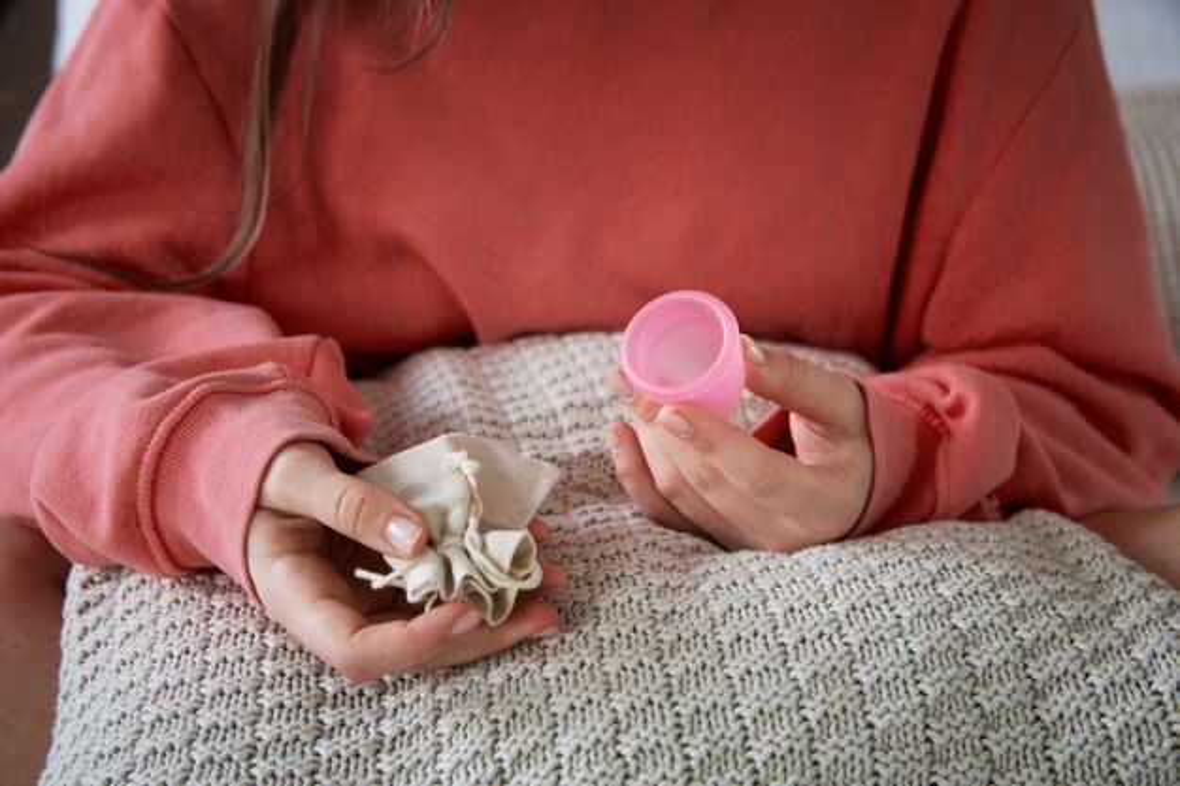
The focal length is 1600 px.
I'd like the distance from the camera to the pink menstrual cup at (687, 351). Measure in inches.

23.7 in.

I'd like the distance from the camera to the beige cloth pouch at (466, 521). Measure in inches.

22.2 in.

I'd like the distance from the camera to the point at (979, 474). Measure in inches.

25.2 in.

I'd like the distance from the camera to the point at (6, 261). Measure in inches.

28.5 in.

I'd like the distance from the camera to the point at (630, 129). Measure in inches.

28.8 in.

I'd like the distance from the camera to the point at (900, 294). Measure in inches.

30.0 in.

